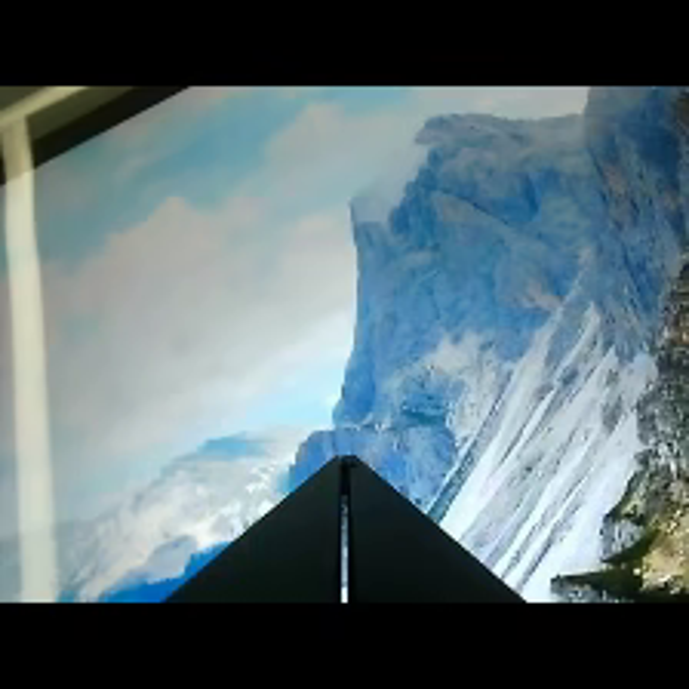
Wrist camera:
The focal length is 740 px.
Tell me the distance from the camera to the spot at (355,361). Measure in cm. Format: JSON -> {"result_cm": 57.6}
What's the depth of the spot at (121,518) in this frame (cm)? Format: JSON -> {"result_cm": 61.0}
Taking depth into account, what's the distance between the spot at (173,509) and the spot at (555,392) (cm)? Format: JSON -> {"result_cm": 30.6}
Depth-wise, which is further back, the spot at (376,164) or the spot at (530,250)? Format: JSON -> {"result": "spot at (376,164)"}
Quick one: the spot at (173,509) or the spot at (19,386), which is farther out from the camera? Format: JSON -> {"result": "spot at (19,386)"}
